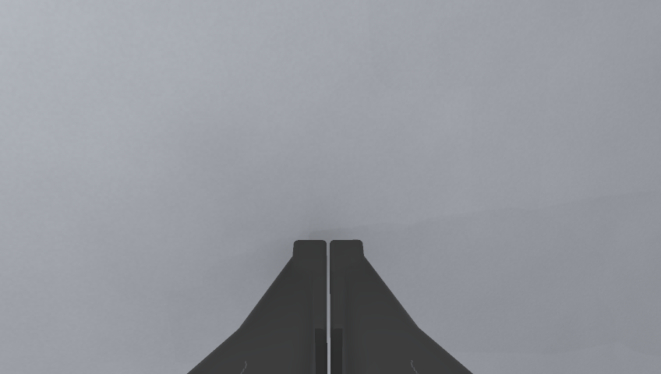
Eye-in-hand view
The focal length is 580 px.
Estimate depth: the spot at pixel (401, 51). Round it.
about 11 centimeters
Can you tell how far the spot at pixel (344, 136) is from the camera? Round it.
about 12 centimeters
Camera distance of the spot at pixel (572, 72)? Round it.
about 13 centimeters
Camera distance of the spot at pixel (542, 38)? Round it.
about 12 centimeters
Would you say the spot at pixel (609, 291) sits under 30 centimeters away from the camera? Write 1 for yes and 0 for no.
1
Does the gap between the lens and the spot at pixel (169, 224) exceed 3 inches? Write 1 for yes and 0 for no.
1
